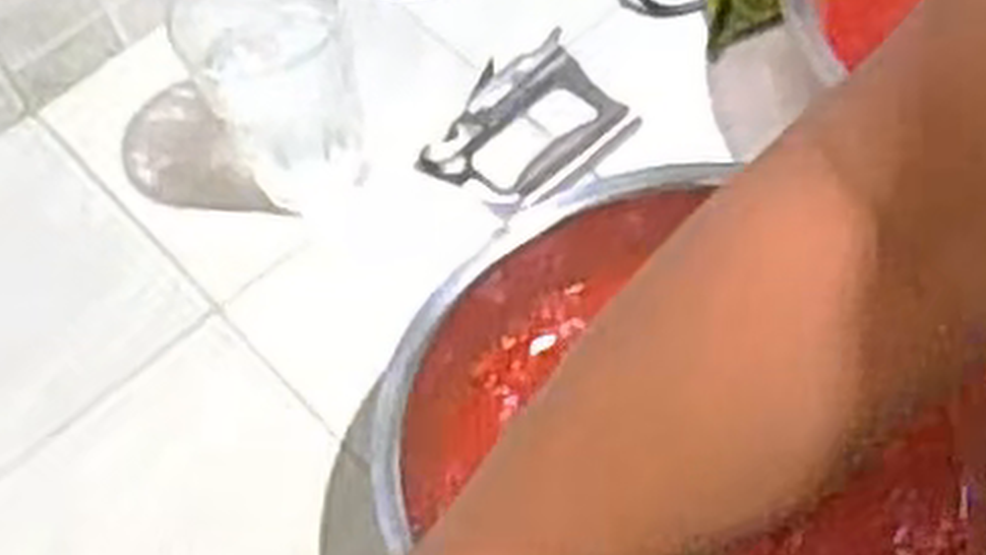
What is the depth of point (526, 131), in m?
0.840
